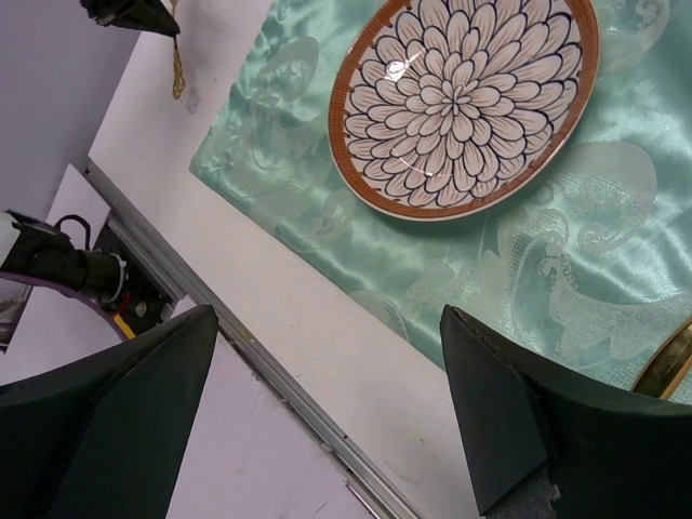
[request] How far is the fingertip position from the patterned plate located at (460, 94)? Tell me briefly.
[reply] Looks like 25.7cm.
